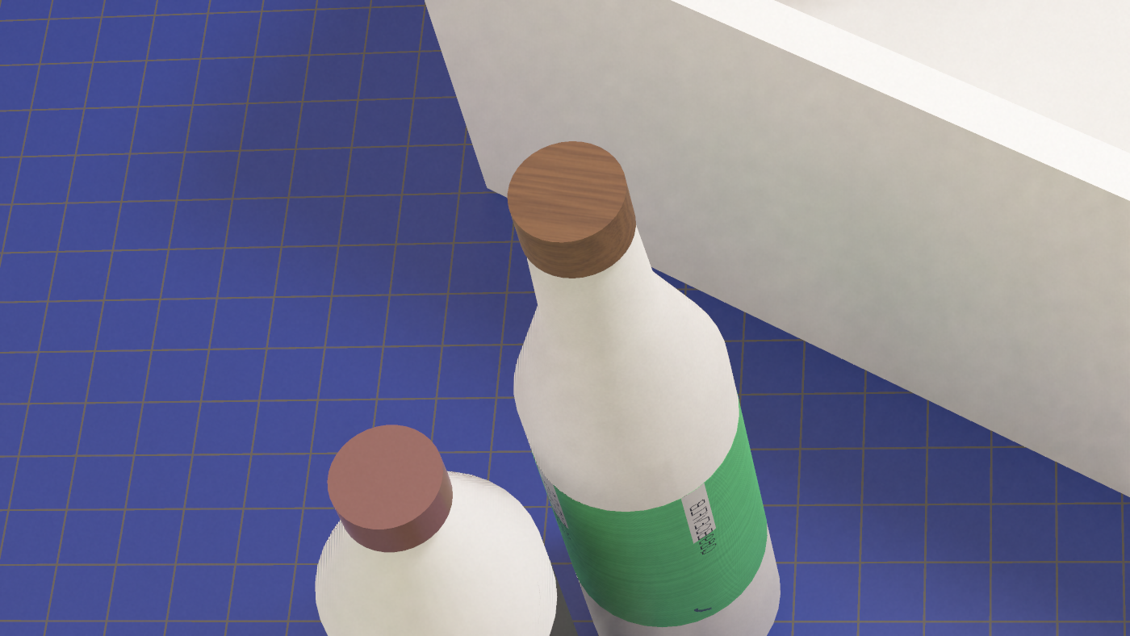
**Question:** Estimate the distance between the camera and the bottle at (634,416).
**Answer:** 80.3 centimeters

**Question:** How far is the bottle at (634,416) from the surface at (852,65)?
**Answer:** 11.7 centimeters

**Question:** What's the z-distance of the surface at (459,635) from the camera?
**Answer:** 79.3 centimeters

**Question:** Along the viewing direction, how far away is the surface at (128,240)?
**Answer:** 105.1 centimeters

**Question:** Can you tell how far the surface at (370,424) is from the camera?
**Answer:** 99.7 centimeters

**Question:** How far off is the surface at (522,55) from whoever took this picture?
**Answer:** 93.8 centimeters

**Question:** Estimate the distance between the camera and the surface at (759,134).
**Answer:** 88.8 centimeters

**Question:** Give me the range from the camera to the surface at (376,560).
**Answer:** 78.1 centimeters

